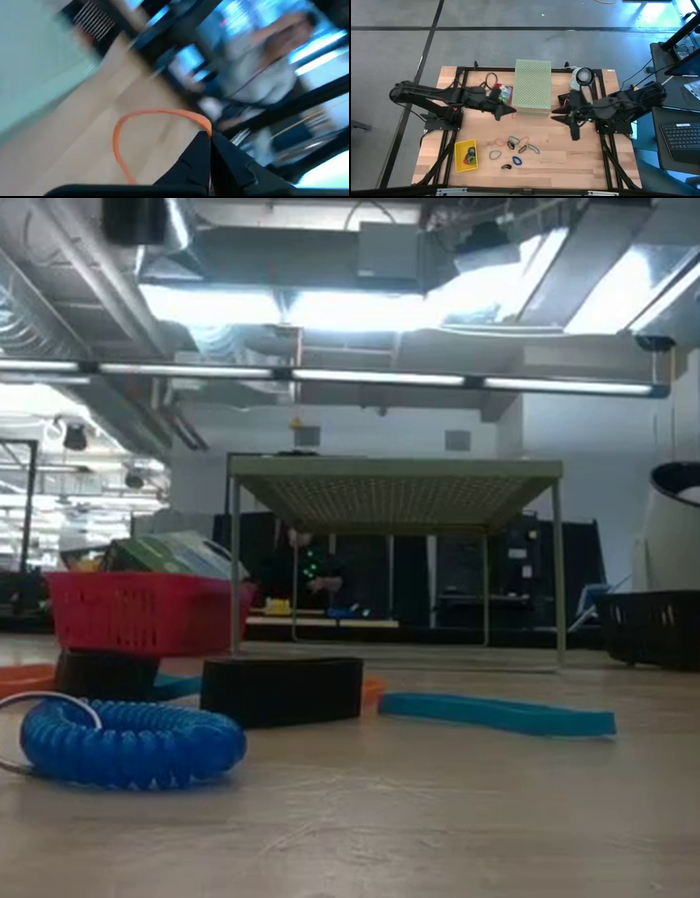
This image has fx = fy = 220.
[request] What's the distance to the surface at (141, 179) from the camera position, in centimetres?
[reply] Roughly 45.2 centimetres
[request] In three-dimensional space, how far apart are the surface at (126, 164) and the surface at (163, 57), in centimetres?
[reply] Roughly 33.5 centimetres
[request] The surface at (337, 138) closer than 93 centimetres to the lens?
[reply] Yes
[request] In this picture, how far from the camera is the surface at (109, 38), in centimetres?
[reply] Roughly 54.0 centimetres
[request] how far behind the surface at (126, 164), depth-wise, is the surface at (163, 57), in centimetres?
[reply] Roughly 21.1 centimetres
[request] The surface at (149, 40) — depth, in centimetres?
[reply] Roughly 62.2 centimetres
